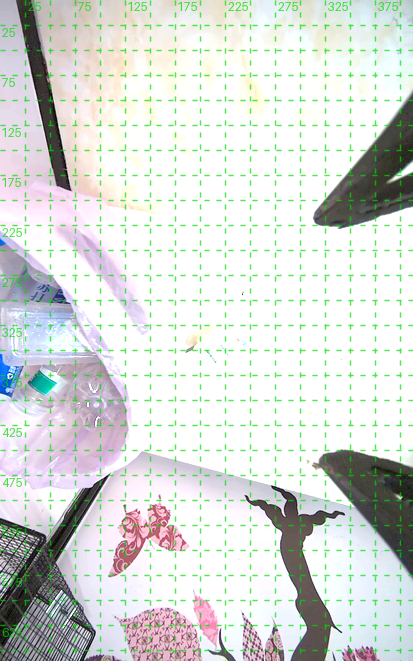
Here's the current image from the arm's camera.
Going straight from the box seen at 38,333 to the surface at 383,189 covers 23.6 cm.
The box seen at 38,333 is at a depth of 20.8 cm.
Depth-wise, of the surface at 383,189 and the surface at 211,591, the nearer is the surface at 383,189.
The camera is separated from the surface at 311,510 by 65.2 cm.
